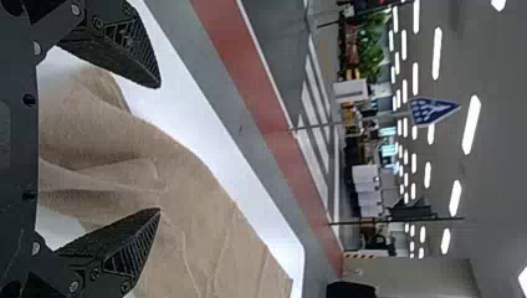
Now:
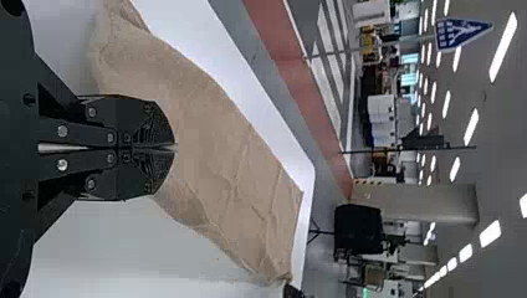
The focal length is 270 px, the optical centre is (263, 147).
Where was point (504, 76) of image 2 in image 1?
[477, 151]
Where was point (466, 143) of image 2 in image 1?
[453, 214]
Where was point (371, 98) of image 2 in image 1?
[355, 168]
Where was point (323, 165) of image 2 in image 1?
[312, 239]
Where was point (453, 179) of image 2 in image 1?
[445, 251]
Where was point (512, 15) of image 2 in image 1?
[474, 97]
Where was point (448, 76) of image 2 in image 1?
[425, 148]
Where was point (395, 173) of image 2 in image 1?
[386, 244]
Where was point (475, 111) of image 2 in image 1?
[456, 182]
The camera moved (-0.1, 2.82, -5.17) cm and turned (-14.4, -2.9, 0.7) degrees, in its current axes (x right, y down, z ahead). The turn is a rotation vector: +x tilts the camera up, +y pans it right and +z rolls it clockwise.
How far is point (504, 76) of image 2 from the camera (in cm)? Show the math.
Match in image 1: (477, 151)
Lens distortion: small
Corrected for the turn = (477, 151) rotated by (14.4, 2.9, -0.7) degrees = (507, 78)
Shift in x = 507 - 504 = 3 px, too small to triangulate
Depth by eye ≈ 425.8 cm
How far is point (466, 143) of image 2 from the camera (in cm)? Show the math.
Match in image 1: (453, 214)
Lens distortion: small
Corrected for the turn = (453, 214) rotated by (14.4, 2.9, -0.7) degrees = (469, 144)
Shift in x = 469 - 466 = 3 px, too small to triangulate
Depth by eye ≈ 580.0 cm
